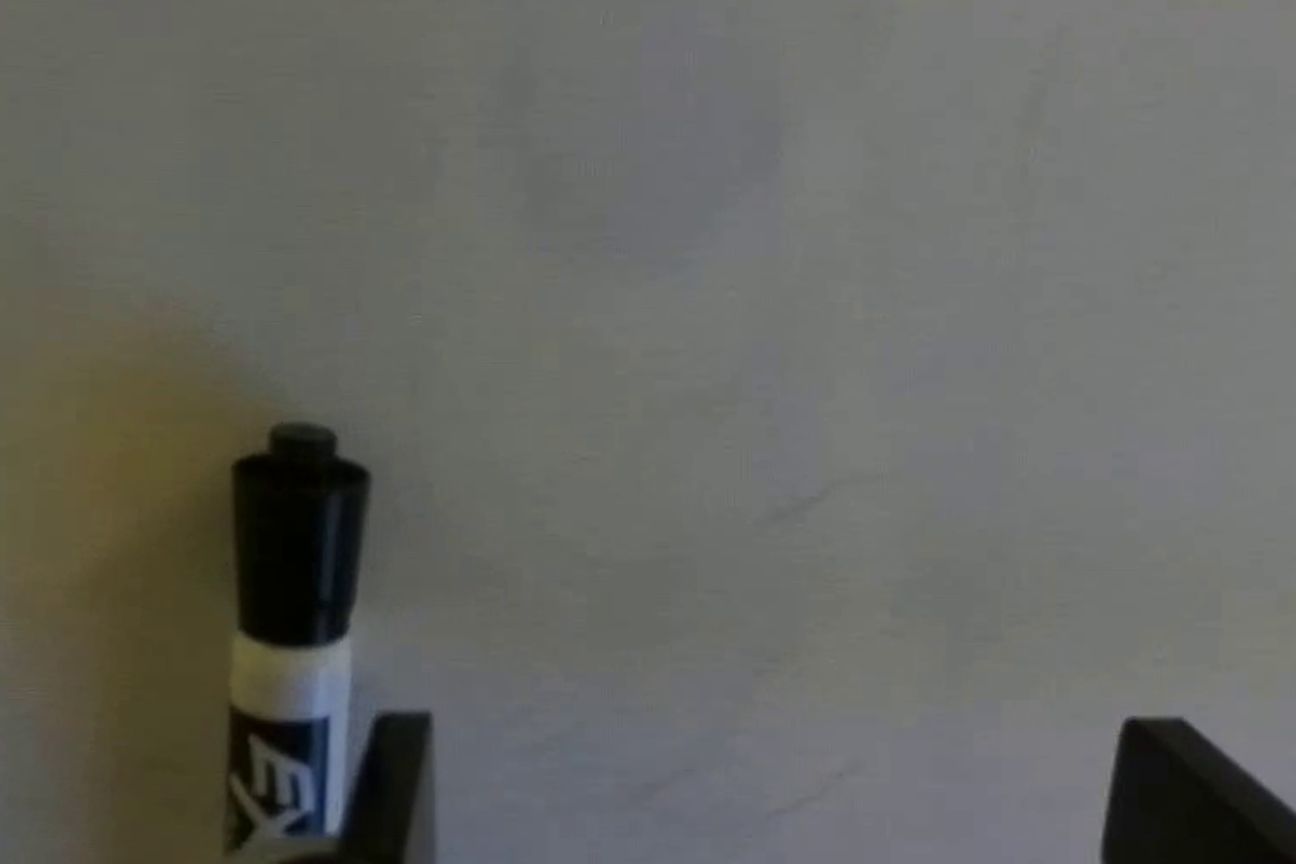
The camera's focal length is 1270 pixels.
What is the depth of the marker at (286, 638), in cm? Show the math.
Physical size ≈ 1.6 cm
Edges: (234, 638), (348, 640)
Size in the image = √((348 − 234)² + (640 − 638)²) = 114 px
Distance = focal length × physical size / size in the image = 1270 × 1.6 / 114 = 17.8 cm
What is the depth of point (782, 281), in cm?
17.5
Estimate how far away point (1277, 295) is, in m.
0.183
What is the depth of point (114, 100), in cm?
15.8
